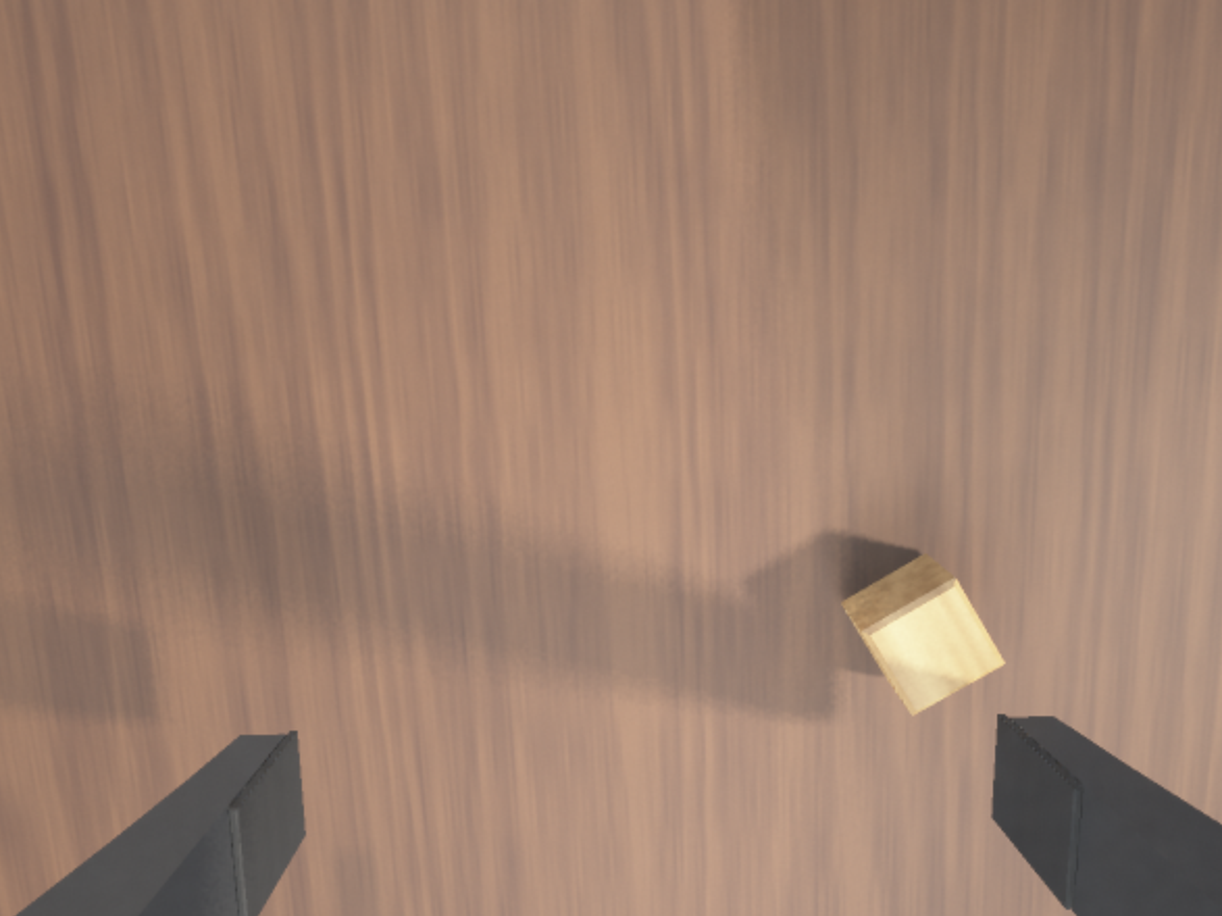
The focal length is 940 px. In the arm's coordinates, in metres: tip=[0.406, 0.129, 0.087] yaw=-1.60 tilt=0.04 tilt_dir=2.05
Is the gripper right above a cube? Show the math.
Cube: pixel (923, 633)
Where the gripper would land: (648, 704)
Offset right in the picture: about 0.042 m
Offset up in the picture: about 0.018 m
Picture right, in the arm's axes = (cos(yaw), sin(yaw)) = (cos(-1.60), sin(-1.60)) = (-0.029, -1.000)
Picture up, in the arm's axes = (-sin(yaw), cos(yaw)) = (1.000, -0.029)
Move = offset right * picture right + offset up * picture up = 0.042 * (-0.029, -1.000) + 0.018 * (1.000, -0.029) = (0.017, -0.043) m
Goal = tip + move = (0.406, 0.129) + (0.017, -0.043) = (0.423, 0.086) m
Length of the move = sqrt(0.017^2 + (-0.043)^2) = 0.046 m
Lined up (within 0.02 m)? 0.046 >= 0.02, so no
